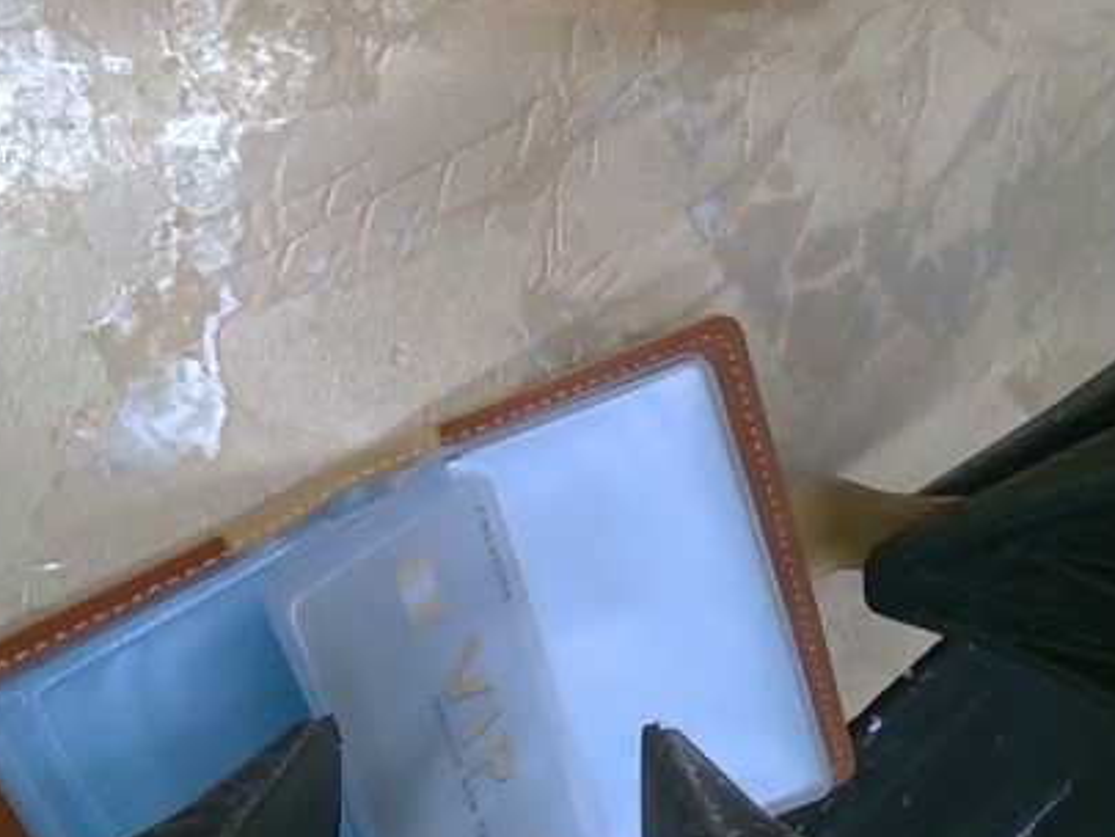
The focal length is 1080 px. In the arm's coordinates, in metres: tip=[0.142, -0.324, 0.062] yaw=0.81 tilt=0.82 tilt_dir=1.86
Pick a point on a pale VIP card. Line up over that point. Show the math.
Pale VIP card: at (414, 634)
Spot straight below the gripper: (429, 708)
Offset right in the image ≈ -0.001 m
Offset up in the image ≈ 0.011 m
Image right, in the arm's axes = (cos(yaw), sin(yaw)) = (cos(0.81), sin(0.81)) = (0.689, 0.724)
Image up, in the arm's axes = (-sin(yaw), cos(yaw)) = (-0.724, 0.689)
Move = offset right · image right + offset up · image up = -0.001 · (0.689, 0.724) + 0.011 · (-0.724, 0.689) = (-0.009, 0.007) m
Target = tip + move = (0.142, -0.324) + (-0.009, 0.007) = (0.133, -0.317) m
Length of the move = √((-0.009)² + 0.007²) = 0.011 m
Already lined up (within 0.02 m)? 0.011 < 0.02, so yes
